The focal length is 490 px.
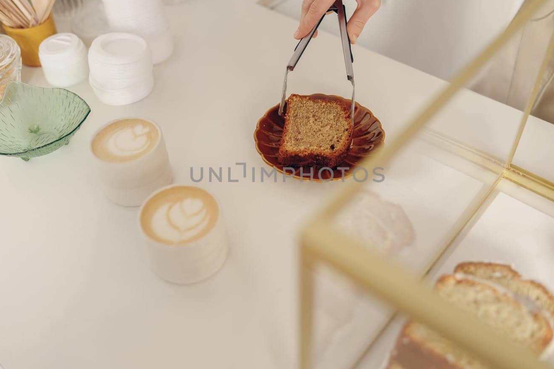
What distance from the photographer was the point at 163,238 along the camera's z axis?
59cm

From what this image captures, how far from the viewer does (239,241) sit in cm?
68

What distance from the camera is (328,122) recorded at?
0.77 m

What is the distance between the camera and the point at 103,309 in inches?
24.5

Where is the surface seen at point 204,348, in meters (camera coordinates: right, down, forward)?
(-0.08, 0.19, 0.58)

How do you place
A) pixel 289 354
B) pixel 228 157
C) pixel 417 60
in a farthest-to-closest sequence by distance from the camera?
pixel 417 60
pixel 228 157
pixel 289 354

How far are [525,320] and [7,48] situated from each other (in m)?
0.91

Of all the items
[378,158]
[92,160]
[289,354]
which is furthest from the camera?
[92,160]

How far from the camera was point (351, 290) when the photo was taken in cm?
33

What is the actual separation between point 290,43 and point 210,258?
1.86 ft

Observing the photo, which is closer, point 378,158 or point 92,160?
point 378,158

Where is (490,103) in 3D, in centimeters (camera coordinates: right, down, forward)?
(21, -8, 49)

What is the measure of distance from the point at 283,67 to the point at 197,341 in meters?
0.57

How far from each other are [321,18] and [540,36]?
34cm

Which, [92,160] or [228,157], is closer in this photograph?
[92,160]

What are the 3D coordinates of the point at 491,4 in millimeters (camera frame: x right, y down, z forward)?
(723, -610, 1637)

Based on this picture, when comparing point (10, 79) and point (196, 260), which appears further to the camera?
point (10, 79)

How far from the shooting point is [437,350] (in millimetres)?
330

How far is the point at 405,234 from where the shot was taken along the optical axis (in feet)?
1.35

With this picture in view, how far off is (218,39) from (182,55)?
9 centimetres

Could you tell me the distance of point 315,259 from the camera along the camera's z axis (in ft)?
1.01

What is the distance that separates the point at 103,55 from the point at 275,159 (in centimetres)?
35

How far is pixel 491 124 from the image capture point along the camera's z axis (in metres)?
0.58
